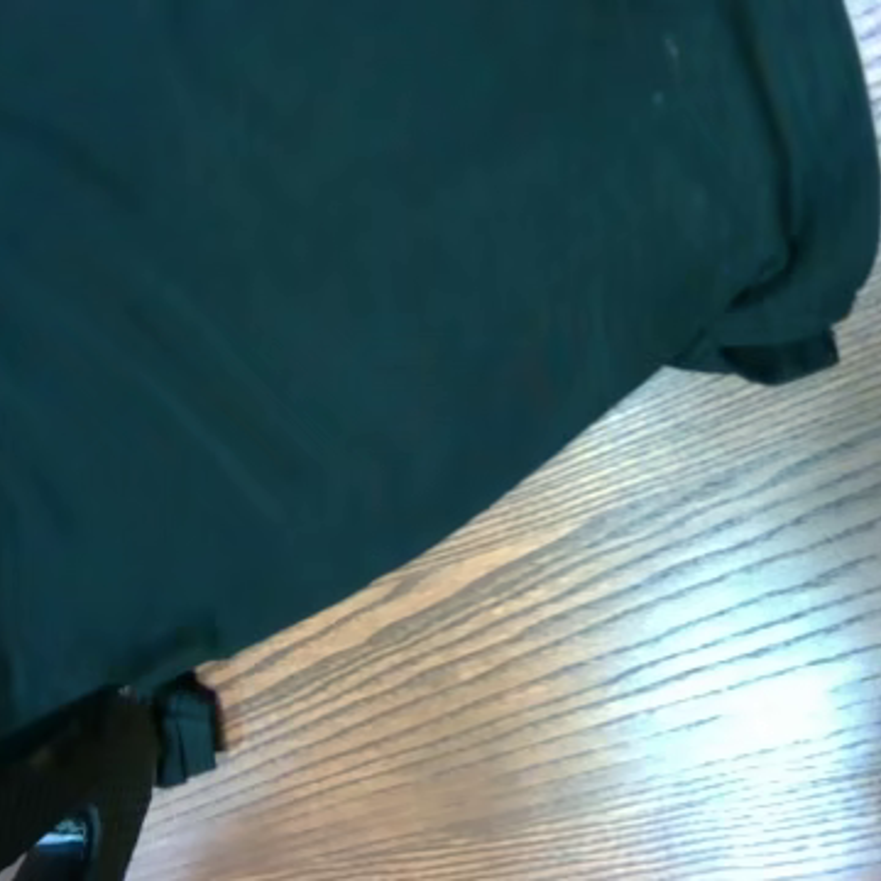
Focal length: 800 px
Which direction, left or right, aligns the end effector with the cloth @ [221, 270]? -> left
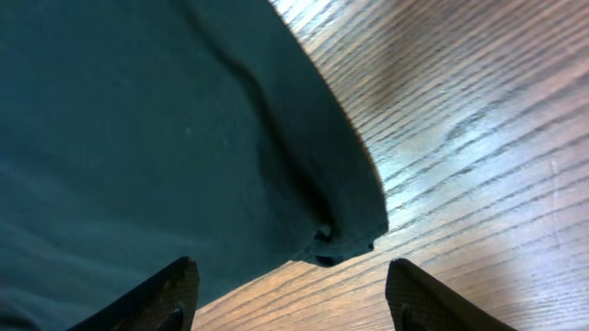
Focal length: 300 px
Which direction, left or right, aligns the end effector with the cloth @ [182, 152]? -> left
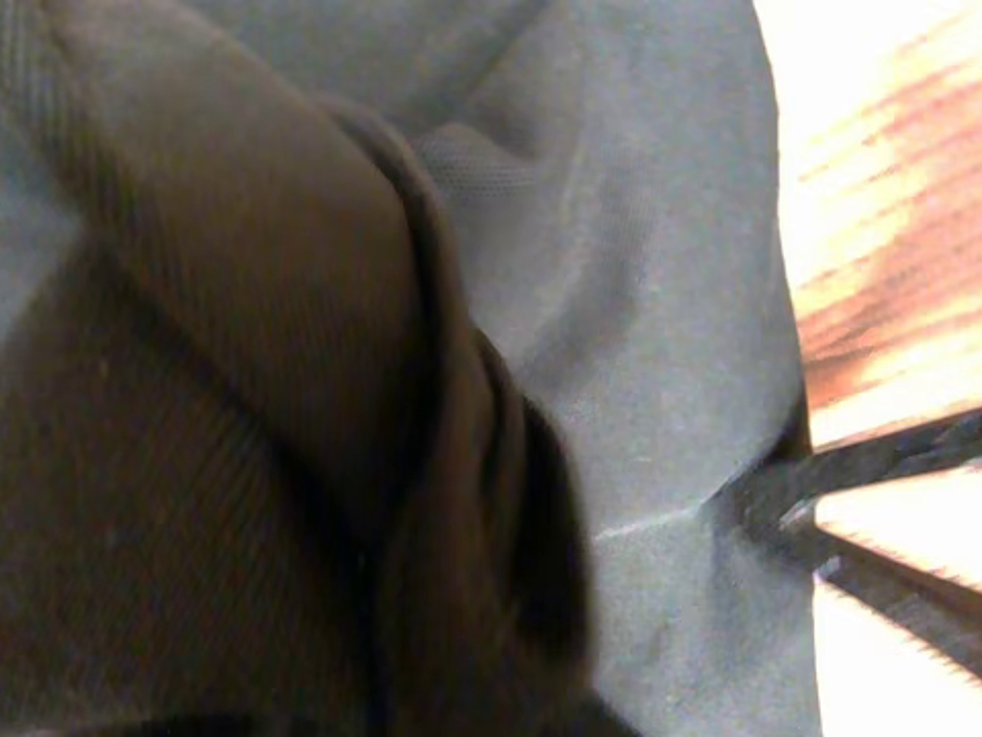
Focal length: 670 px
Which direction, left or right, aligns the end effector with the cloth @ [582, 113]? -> right
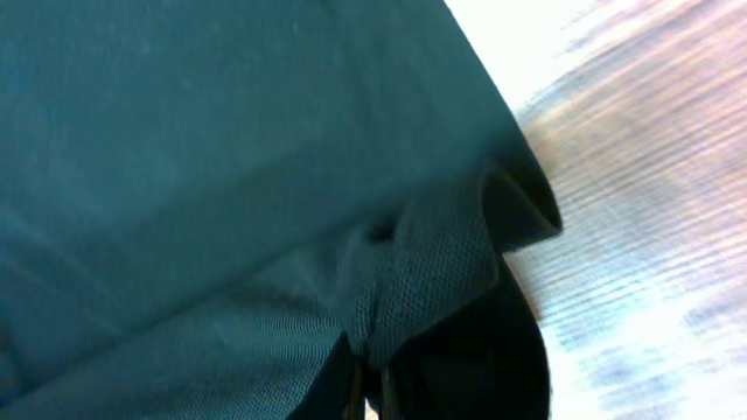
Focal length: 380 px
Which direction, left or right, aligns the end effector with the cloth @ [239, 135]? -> left
